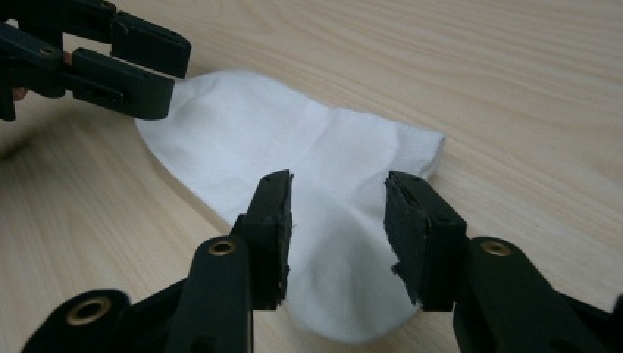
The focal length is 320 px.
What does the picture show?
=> A white piece of fabric, possibly a sock, lies on a light wood-grain surface with black robot grippers around it.
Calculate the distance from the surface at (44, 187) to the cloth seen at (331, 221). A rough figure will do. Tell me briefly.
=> Between the surface at (44, 187) and the cloth seen at (331, 221), the distance is 18 centimetres.
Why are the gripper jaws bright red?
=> They aren't red; they're black.
